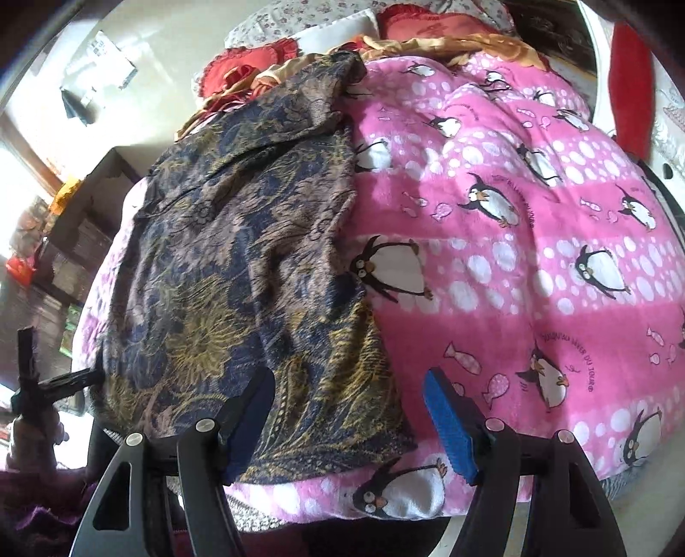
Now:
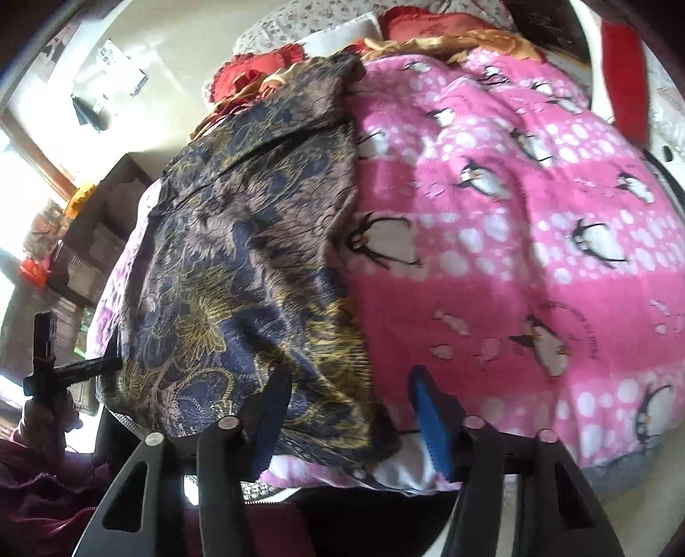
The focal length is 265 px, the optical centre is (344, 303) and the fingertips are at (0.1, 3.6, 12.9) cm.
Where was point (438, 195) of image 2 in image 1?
[445, 217]
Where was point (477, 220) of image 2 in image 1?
[485, 247]
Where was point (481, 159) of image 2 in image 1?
[489, 178]
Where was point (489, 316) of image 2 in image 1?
[497, 352]
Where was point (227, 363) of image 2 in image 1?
[226, 389]
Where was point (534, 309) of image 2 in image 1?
[538, 342]
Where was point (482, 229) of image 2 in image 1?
[490, 257]
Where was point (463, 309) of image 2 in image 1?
[473, 345]
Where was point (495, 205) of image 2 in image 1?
[504, 231]
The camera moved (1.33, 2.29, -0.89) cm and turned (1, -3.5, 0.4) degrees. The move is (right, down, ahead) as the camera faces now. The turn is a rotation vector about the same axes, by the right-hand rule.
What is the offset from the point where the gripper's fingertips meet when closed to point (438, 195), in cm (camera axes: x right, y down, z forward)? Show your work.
In image 1: (445, 217)
Lens distortion: significant, but it mostly cancels in the depth
Without the rotation = (445, 217) rotated by (-1, 3.5, -0.4) degrees = (463, 219)
Parallax in x = 463 - 438 = 25 px
Pixels from centre = 463 - 344 = 119 px
Depth = (focal length × move right - pixels from centre × move ahead) / parallax = (265 × 1.33 - 119 × (-0.89)) / 25 = (352.45 - (-105.91)) / 25 = 458.36 / 25 = 18.3 cm
Right of the camera ≈ 7.2 cm
Down from the camera ≈ -8.3 cm
Offset = (right, down, depth) - fingertips = (7.2, -8.3, 18.3) - (0.1, 3.6, 12.9) = (7.1, -11.9, 5.4) cm
Between the fingers? no
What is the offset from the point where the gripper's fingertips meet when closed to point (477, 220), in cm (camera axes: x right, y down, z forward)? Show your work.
In image 1: (485, 247)
Lens distortion: significant, but it mostly cancels in the depth
Without the rotation = (485, 247) rotated by (-1, 3.5, -0.4) degrees = (506, 249)
Parallax in x = 506 - 477 = 29 px
Pixels from centre = 506 - 344 = 162 px
Depth = (focal length × move right - pixels from centre × move ahead) / parallax = (265 × 1.33 - 162 × (-0.89)) / 29 = (352.45 - (-144.18)) / 29 = 496.63 / 29 = 17.1 cm
Right of the camera ≈ 9.8 cm
Down from the camera ≈ -6.1 cm
Offset = (right, down, depth) - fingertips = (9.8, -6.1, 17.1) - (0.1, 3.6, 12.9) = (9.7, -9.7, 4.2) cm
Between the fingers? no
